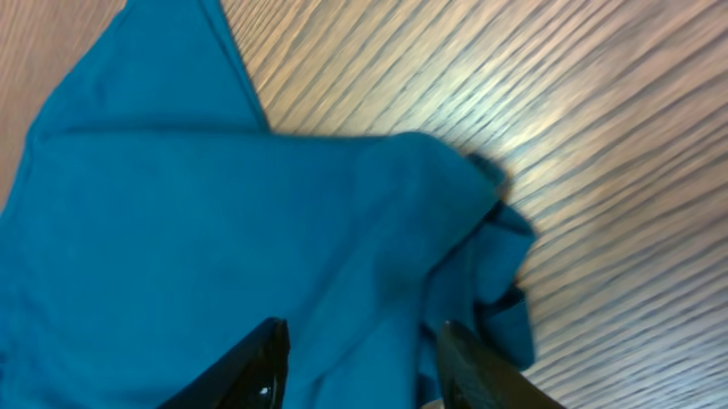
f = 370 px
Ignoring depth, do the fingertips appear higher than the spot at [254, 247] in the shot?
no

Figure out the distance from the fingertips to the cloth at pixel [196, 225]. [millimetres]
181 mm

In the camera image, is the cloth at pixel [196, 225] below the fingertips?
no

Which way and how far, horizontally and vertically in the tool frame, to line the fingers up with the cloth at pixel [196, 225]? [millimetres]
left: 108 mm and down: 42 mm

